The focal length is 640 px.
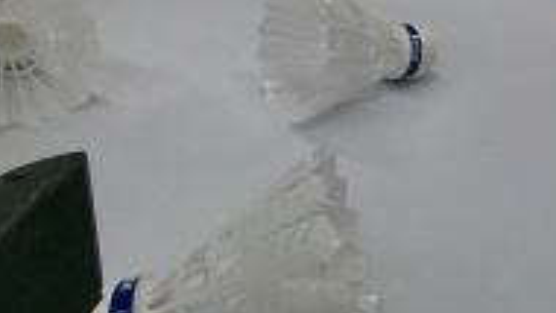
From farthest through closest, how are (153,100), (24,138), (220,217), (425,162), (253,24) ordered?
(253,24) > (153,100) > (24,138) > (425,162) > (220,217)

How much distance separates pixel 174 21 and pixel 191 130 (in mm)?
118

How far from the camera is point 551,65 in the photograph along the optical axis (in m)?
0.302

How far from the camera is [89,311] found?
3.66 inches

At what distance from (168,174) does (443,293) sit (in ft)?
0.371

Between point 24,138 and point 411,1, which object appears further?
point 411,1

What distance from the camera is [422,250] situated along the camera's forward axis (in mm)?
204

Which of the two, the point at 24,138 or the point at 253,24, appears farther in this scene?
the point at 253,24

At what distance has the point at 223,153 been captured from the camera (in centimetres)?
25.6

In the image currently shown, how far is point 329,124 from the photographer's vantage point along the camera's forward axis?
0.270 metres

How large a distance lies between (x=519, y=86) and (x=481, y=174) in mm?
74

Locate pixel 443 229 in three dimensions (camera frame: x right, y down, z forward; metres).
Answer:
(0.056, 0.025, 0.212)

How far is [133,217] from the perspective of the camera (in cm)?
22.6

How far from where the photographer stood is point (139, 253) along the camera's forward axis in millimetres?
211

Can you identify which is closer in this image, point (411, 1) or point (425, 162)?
point (425, 162)

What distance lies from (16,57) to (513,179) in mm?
207

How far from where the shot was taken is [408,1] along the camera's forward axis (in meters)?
0.377

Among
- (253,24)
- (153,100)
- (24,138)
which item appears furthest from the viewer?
(253,24)

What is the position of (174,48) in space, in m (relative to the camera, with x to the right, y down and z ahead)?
(-0.054, -0.057, 0.337)

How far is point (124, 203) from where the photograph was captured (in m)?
0.232

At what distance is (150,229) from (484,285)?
111 mm

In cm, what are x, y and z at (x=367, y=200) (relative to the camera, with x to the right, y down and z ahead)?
(3.2, 1.6, 22.7)
